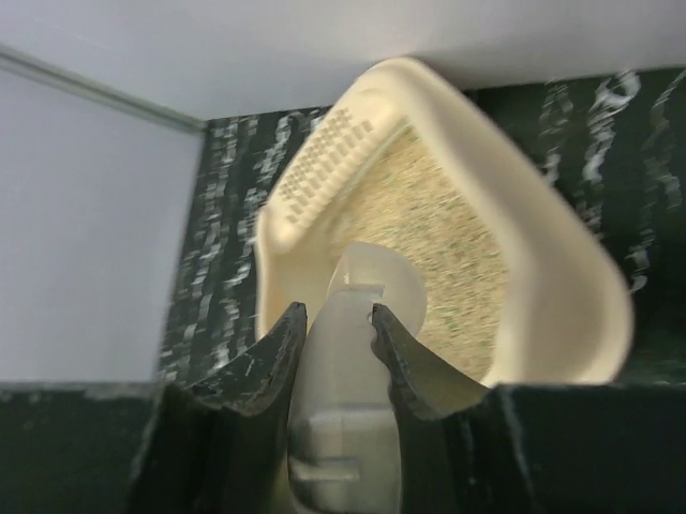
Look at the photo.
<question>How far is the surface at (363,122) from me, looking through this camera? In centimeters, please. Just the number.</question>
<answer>40.7</answer>
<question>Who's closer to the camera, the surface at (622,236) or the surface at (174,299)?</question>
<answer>surface at (622,236)</answer>
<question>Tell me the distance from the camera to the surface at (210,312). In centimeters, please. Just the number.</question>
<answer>73.4</answer>
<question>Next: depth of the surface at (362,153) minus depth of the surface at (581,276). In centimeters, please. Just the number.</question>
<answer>17.6</answer>
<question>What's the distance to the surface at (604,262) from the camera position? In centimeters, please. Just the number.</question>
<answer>24.9</answer>
